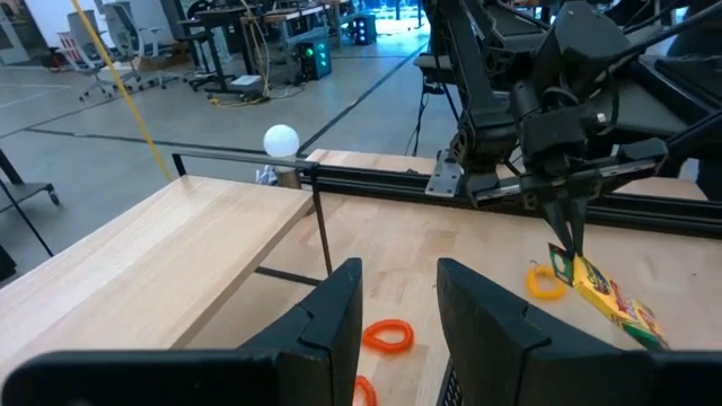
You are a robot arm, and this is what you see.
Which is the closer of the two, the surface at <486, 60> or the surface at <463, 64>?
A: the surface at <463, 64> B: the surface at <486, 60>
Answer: B: the surface at <486, 60>
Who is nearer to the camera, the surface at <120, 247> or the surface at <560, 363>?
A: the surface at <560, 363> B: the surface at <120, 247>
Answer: A: the surface at <560, 363>
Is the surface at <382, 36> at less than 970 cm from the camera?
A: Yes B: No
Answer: A: Yes
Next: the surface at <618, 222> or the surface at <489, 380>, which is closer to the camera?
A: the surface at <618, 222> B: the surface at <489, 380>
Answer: B: the surface at <489, 380>
